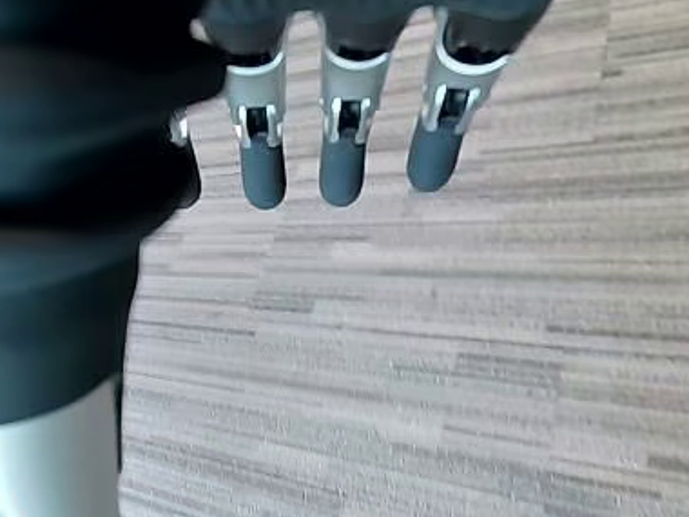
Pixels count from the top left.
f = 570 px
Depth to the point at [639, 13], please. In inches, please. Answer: That's 32.6 inches.
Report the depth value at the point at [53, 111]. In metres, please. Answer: Looks like 0.042 metres.
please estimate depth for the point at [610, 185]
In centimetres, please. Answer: About 71.8 centimetres from the camera.
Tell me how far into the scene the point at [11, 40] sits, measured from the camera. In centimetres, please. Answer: I'd say 4.1 centimetres.
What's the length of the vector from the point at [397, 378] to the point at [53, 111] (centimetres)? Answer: It comes to 66.4 centimetres.
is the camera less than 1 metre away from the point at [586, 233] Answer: Yes.
